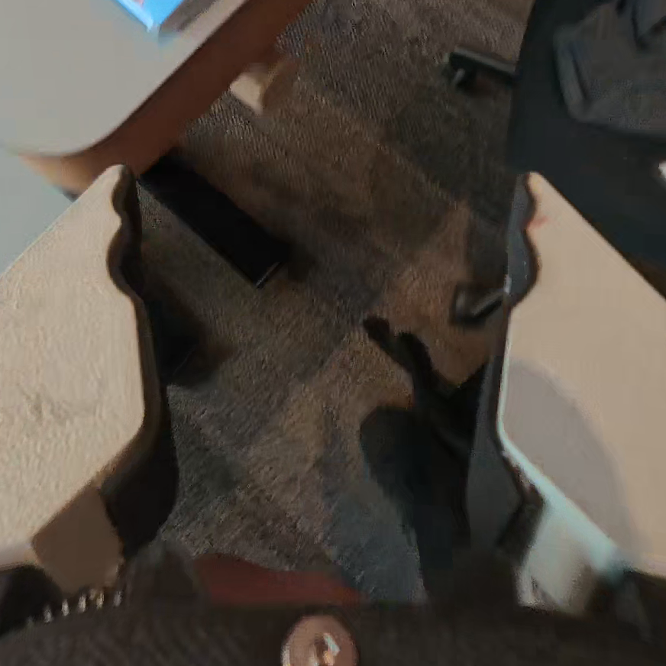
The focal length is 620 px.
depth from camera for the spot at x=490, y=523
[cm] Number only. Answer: 8.0
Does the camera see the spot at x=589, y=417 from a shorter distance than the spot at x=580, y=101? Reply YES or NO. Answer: YES
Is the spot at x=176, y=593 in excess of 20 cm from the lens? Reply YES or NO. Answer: NO
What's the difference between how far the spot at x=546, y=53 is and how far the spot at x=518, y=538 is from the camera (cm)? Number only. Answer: 42.2
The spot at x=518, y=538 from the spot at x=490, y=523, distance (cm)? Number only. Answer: 0.5
